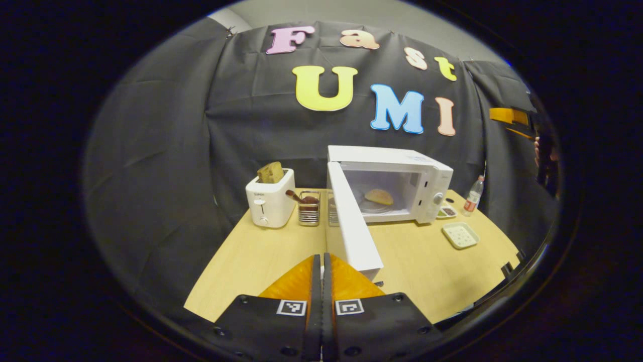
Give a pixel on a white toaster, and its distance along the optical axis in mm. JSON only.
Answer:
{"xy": [269, 201], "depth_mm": 483}

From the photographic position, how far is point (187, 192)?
0.550m

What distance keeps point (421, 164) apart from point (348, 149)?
11.42 inches

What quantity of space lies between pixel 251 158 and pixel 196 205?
0.411m

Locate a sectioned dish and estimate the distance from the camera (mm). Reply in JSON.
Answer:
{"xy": [446, 212], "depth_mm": 594}

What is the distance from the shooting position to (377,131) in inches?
32.09

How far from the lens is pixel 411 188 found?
55.8 cm

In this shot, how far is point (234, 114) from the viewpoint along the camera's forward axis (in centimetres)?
66.4

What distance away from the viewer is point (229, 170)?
77.0 centimetres

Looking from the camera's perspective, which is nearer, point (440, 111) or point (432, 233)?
point (432, 233)

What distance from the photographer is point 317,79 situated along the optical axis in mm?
674

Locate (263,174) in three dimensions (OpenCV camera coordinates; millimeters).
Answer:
(-201, -33, 526)

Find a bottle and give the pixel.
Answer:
(472, 196)

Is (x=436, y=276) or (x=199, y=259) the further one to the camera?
(x=199, y=259)

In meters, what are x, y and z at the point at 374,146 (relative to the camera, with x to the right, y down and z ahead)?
(0.297, -0.234, 0.851)

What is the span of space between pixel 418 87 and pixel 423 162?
68.6 cm

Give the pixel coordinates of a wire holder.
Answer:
(309, 208)

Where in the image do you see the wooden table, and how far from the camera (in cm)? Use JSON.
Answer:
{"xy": [251, 261], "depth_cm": 38.1}

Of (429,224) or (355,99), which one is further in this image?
(355,99)

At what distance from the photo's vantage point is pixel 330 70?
662 millimetres

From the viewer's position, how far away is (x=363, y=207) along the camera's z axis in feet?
2.037

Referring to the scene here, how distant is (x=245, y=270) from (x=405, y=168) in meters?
0.585

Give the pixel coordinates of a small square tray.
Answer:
(459, 235)
